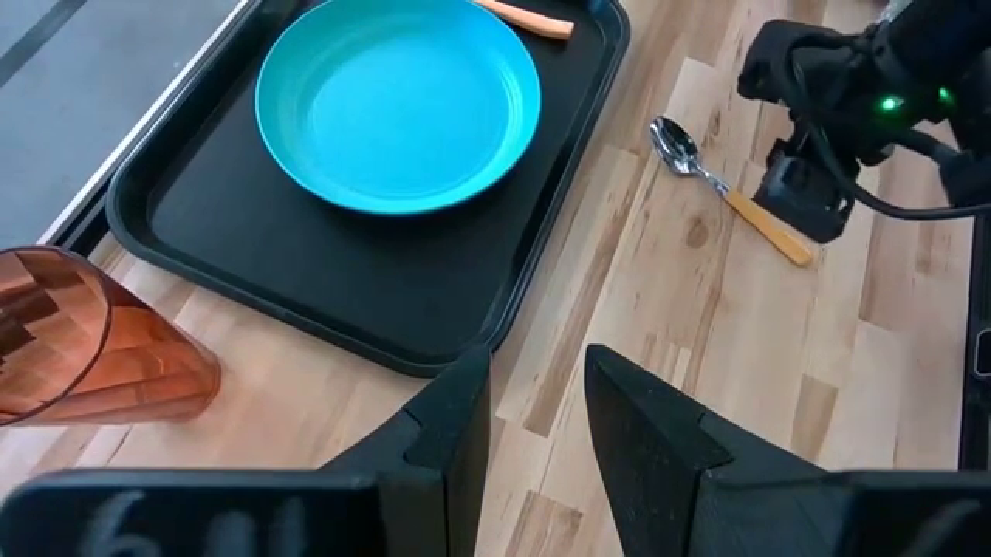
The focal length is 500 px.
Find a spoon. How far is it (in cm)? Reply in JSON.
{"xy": [675, 147], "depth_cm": 48.4}
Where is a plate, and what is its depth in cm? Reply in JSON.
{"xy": [397, 95], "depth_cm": 48.5}
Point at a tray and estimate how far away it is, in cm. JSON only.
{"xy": [404, 287], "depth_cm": 42.4}
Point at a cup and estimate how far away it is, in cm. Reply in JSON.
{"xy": [101, 365], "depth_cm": 24.2}
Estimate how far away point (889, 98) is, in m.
0.297
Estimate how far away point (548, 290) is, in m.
0.435
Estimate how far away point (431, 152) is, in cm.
46.5
